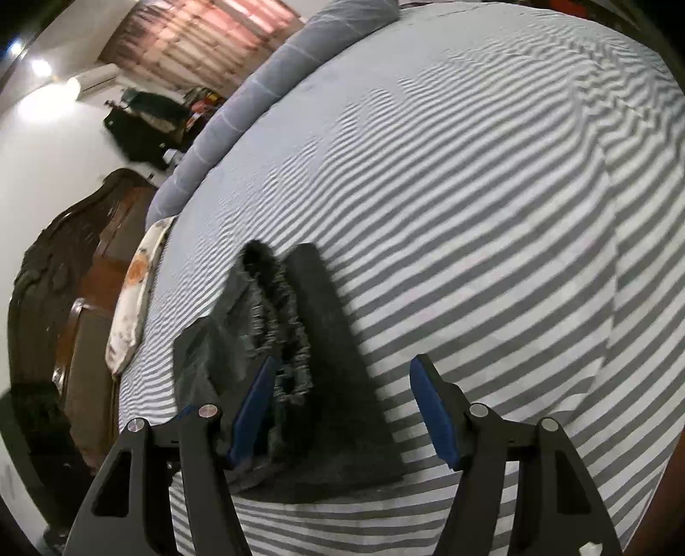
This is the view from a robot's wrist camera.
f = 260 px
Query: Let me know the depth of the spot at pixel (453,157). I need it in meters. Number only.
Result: 0.195
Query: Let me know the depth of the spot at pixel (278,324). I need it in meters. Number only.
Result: 0.188
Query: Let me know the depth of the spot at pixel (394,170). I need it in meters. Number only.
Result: 0.233
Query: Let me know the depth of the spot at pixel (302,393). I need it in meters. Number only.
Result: 0.160
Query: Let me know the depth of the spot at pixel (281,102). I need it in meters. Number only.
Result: 0.698
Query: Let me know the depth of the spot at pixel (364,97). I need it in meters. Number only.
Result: 0.347
